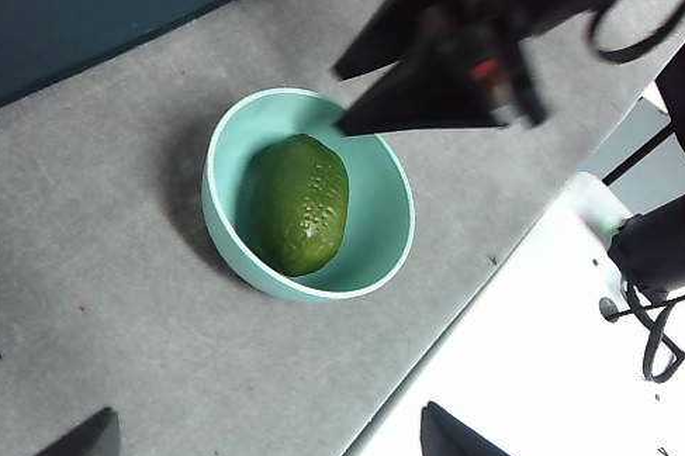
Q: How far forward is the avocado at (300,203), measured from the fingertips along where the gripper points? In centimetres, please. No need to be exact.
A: Looks like 22 centimetres.
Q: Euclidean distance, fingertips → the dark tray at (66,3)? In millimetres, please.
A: 329 millimetres in a straight line.
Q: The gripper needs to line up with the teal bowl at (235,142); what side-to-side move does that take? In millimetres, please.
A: Best guess: 22 millimetres left.
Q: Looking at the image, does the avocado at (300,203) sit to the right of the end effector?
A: Yes
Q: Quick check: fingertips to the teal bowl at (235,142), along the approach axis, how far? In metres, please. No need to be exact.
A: Approximately 0.26 metres.
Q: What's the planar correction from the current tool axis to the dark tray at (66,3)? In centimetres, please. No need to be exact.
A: It's 12 centimetres left and 9 centimetres up.
